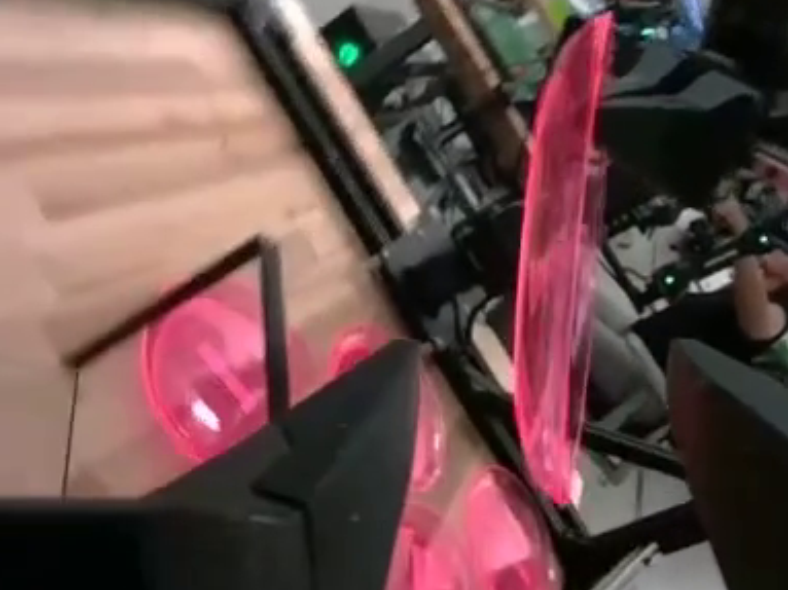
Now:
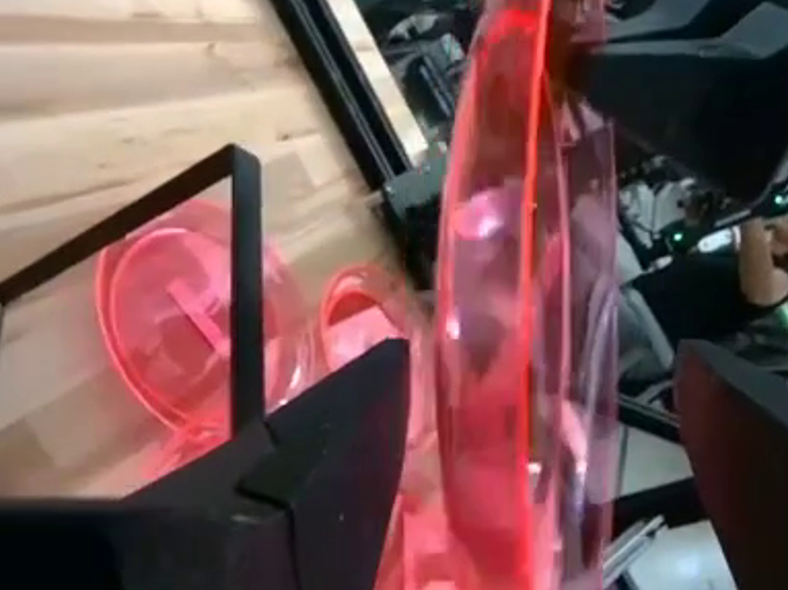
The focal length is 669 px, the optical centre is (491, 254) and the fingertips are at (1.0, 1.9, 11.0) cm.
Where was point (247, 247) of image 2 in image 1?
[275, 315]
